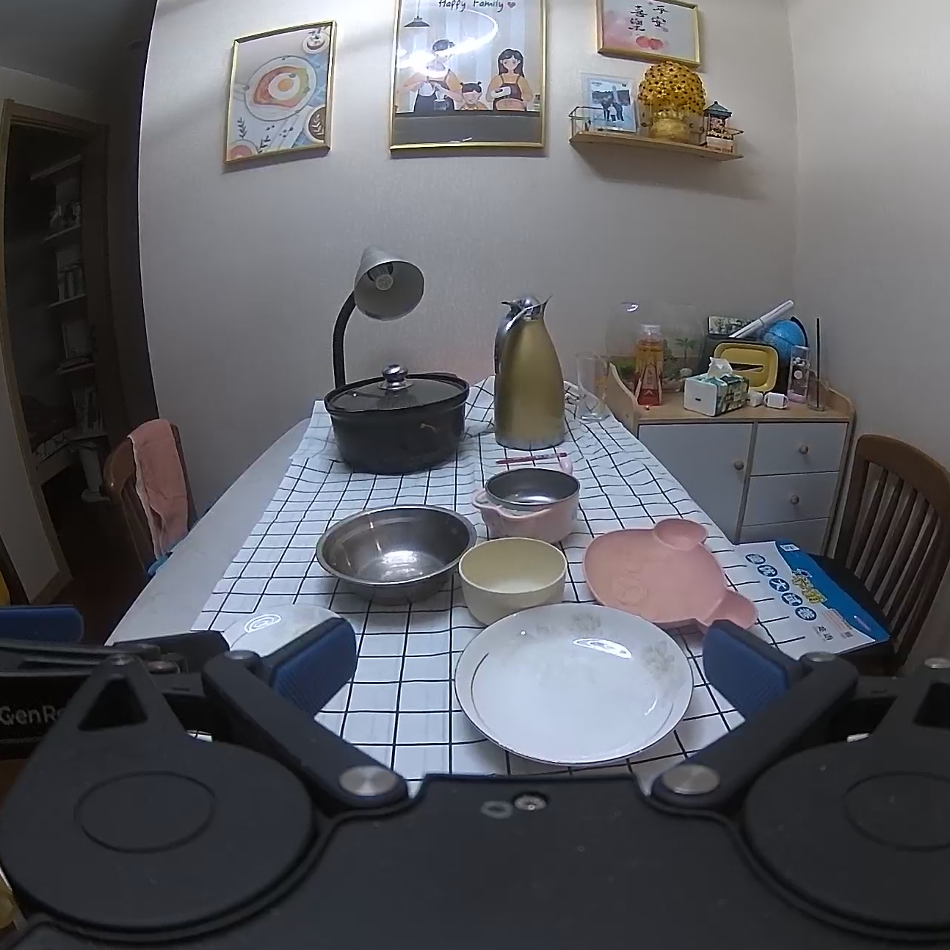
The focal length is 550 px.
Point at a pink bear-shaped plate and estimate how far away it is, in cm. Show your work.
Location: (658, 576)
Opposite edges: (585, 578), (723, 572)
Size in the image = √((723 - 585)² + (578 - 572)²) = 138 px
Physical size ≈ 15.5 cm
Distance from the camera = focal length × physical size / size in the image = 550 × 15.5 / 138 = 61.8 cm
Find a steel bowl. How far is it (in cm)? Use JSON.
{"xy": [395, 552], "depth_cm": 66.4}
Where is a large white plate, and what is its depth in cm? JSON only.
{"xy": [573, 683], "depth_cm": 46.5}
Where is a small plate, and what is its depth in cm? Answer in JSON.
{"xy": [280, 628], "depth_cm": 51.4}
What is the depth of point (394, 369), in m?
0.937
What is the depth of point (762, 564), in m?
1.151
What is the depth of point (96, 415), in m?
2.404
